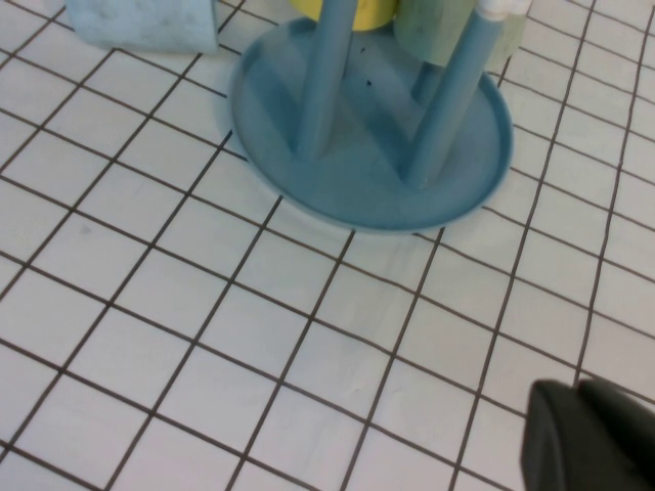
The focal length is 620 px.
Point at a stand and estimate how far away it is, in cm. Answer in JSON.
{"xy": [307, 174], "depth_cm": 38.1}
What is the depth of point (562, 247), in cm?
38.8
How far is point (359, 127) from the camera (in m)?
0.408
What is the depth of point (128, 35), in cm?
40.6
